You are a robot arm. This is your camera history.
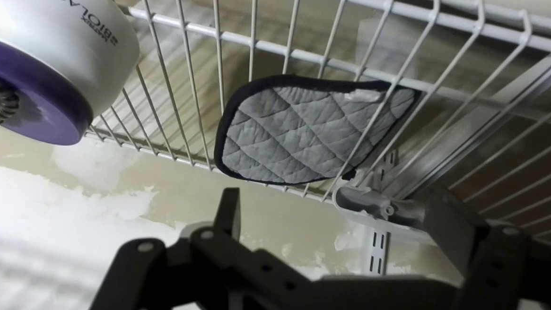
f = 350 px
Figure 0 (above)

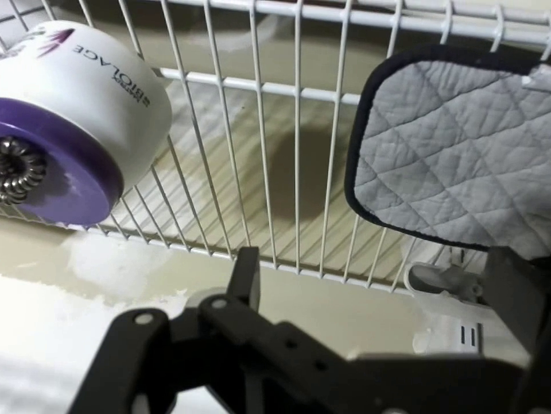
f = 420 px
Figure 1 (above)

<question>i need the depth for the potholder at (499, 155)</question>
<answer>0.248 metres</answer>
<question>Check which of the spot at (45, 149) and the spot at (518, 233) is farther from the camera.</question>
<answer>the spot at (518, 233)</answer>
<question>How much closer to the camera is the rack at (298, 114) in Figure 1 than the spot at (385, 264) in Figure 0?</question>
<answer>0.188 metres</answer>
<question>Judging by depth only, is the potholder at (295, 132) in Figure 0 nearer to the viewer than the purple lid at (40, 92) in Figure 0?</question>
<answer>nope</answer>
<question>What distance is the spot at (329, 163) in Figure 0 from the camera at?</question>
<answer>0.324 metres</answer>
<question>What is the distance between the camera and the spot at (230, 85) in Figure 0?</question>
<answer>0.293 metres</answer>
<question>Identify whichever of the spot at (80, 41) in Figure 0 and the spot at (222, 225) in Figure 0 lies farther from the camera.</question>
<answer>the spot at (80, 41) in Figure 0</answer>
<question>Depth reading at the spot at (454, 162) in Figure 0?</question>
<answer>0.304 metres</answer>
